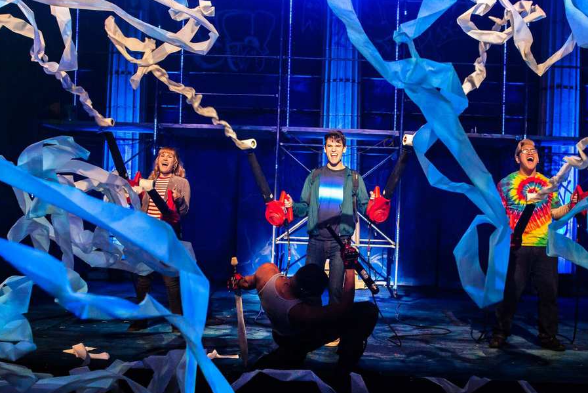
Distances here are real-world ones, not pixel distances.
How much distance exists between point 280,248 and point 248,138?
5.01 ft

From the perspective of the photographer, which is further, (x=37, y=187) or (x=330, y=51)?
(x=330, y=51)

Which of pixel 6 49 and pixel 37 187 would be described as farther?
pixel 6 49

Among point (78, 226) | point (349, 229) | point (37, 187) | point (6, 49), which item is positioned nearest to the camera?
point (37, 187)

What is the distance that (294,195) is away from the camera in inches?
373

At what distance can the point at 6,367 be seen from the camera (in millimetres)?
3258

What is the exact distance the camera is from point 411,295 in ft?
28.2

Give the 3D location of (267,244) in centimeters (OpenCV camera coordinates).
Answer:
(-36, 65, 943)

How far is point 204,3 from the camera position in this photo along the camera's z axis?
7.43 feet

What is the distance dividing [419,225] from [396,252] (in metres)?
1.38

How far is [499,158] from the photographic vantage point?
940 cm

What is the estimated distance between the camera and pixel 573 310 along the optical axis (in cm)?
754

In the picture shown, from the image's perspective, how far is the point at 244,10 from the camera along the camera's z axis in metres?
9.64

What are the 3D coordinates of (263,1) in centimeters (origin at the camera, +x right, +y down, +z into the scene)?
(-40, -264, 957)

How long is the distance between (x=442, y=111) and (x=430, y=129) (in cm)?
12

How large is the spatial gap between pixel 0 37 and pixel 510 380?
20.3ft

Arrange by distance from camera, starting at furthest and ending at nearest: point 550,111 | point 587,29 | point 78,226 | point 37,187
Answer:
1. point 550,111
2. point 78,226
3. point 587,29
4. point 37,187

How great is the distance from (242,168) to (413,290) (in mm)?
2824

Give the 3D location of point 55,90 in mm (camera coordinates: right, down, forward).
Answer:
(-2994, -1326, 9040)

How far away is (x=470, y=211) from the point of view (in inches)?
372

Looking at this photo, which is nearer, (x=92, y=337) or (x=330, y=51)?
(x=92, y=337)

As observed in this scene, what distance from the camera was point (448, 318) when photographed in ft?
21.7

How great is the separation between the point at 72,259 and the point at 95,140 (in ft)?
24.5
